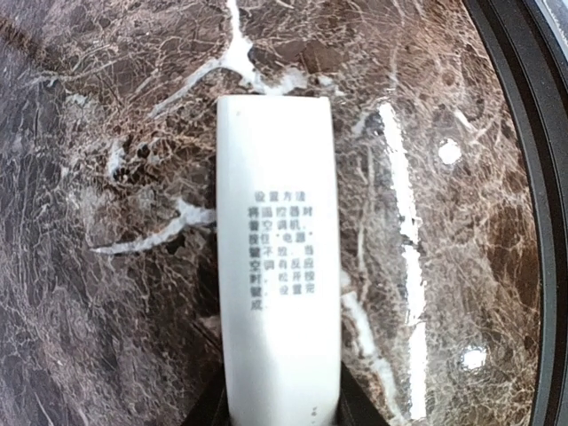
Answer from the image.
[request] How far is the surface at (124, 174) from where the picture was taken? Give it in millimetres.
[reply] 113 mm
[request] How far is the surface at (241, 311) from where the picture was taken? Give it in millimetres.
[reply] 65 mm
[request] How far is the surface at (414, 192) from where the picture was taken? Give it in millimetres.
[reply] 99 mm
[request] How far is the surface at (508, 309) from where the picture was taken? Give it in millimetres.
[reply] 89 mm
[request] How far is the surface at (320, 324) from where the picture was taken? Give it in millimetres.
[reply] 66 mm
